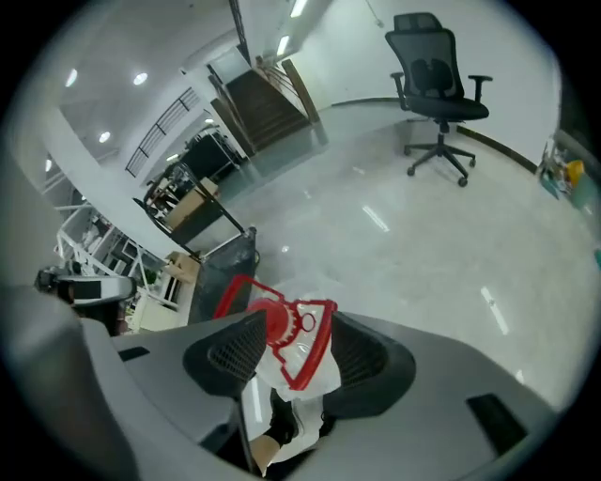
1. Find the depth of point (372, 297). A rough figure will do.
58 centimeters
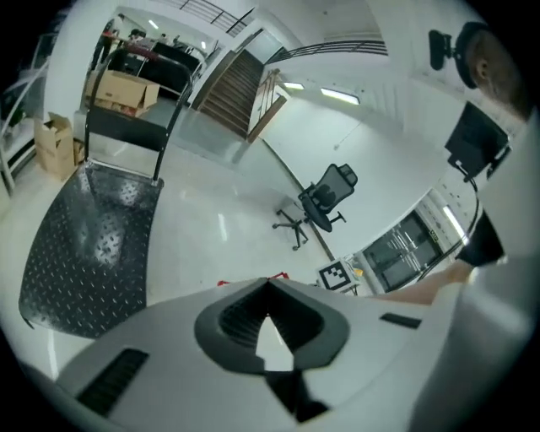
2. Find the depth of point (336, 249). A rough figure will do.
214 centimeters
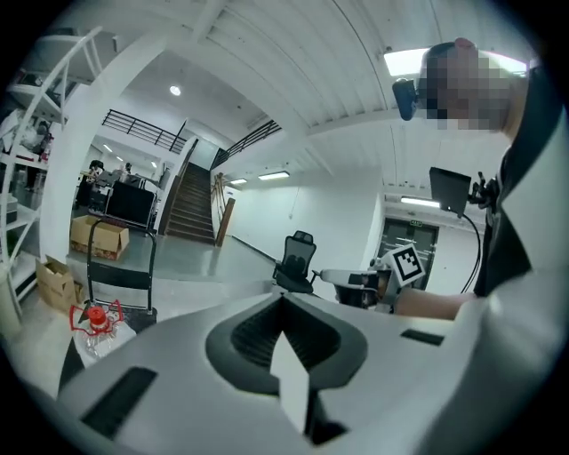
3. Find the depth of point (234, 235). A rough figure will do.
517 centimeters
